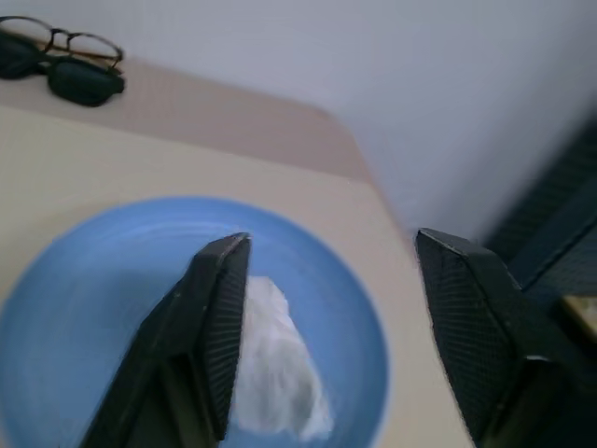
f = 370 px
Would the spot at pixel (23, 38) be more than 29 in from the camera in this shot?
no
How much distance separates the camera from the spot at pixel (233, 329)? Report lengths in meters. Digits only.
0.080
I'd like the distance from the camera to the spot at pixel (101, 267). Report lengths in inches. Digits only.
7.8
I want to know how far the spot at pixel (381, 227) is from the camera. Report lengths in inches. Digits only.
14.5
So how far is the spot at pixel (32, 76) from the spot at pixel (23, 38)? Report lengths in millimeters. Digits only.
38
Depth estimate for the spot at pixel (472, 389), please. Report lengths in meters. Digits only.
0.070
